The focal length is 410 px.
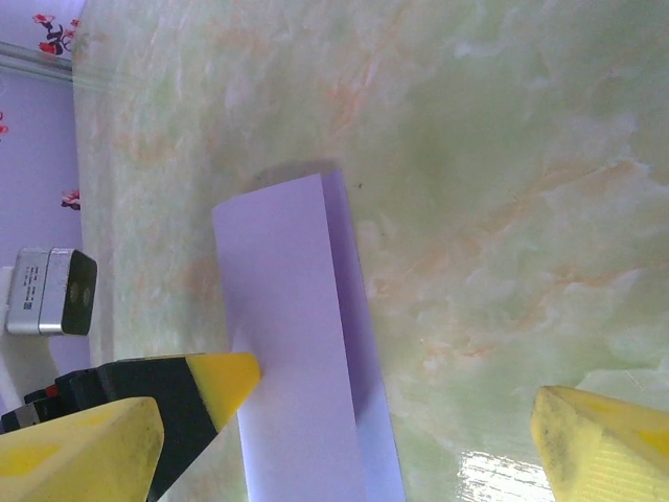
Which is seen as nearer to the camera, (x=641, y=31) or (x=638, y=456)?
(x=638, y=456)

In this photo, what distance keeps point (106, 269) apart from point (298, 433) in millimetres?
444

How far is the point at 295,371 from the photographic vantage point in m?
0.202

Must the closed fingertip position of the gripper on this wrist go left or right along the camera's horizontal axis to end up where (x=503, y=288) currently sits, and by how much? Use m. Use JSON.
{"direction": "right", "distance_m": 0.060}

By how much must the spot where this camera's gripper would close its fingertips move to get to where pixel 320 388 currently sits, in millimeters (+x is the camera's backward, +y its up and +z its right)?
(-103, -29, -10)

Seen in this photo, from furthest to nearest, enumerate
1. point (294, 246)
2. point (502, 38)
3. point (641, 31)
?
point (294, 246), point (502, 38), point (641, 31)

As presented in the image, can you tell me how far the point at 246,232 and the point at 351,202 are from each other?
59mm

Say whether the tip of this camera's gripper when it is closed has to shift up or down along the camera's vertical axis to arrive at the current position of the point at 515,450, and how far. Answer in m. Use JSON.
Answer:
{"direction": "down", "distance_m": 0.036}

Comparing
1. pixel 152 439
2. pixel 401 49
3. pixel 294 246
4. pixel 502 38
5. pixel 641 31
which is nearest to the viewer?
pixel 152 439

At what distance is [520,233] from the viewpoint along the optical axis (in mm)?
145

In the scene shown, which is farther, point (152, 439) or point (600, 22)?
point (600, 22)

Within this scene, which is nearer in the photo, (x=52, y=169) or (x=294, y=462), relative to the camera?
(x=294, y=462)

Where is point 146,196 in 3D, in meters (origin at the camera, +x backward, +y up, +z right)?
(-0.418, 0.057, -0.197)

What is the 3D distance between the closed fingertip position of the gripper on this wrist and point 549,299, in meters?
0.087

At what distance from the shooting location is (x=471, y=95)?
0.515ft

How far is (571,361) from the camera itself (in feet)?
0.440

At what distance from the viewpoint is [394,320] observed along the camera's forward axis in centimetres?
18.8

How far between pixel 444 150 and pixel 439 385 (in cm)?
9.8

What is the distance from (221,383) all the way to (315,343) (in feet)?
0.153

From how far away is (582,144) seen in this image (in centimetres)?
13.0

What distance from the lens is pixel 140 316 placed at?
1.447ft

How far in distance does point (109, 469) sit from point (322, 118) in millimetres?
187

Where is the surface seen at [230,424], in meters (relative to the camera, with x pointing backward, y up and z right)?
(-0.302, -0.128, -0.080)

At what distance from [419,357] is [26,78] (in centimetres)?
82.0

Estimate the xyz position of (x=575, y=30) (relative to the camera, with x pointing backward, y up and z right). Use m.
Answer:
(-0.131, 0.072, 0.077)

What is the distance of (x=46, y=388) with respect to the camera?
18.3 centimetres

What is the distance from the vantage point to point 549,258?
0.138 metres
